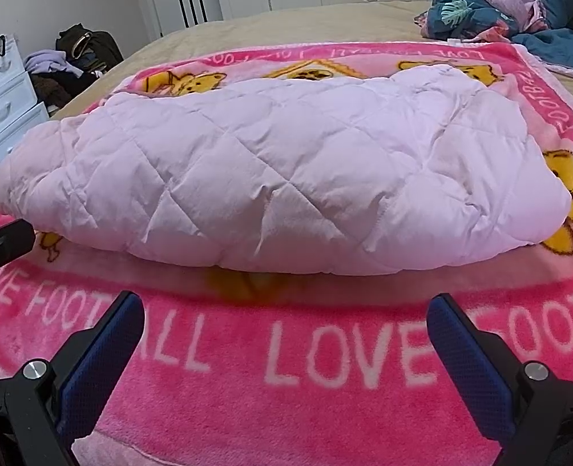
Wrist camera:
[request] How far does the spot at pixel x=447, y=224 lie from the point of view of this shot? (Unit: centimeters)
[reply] 21.7 cm
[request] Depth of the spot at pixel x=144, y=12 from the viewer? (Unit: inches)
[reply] 113.4 in
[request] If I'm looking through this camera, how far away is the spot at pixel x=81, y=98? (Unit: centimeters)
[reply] 91.3 cm
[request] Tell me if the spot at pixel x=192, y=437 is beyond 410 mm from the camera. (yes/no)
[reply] no
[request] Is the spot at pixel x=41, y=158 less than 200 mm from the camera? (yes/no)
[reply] no
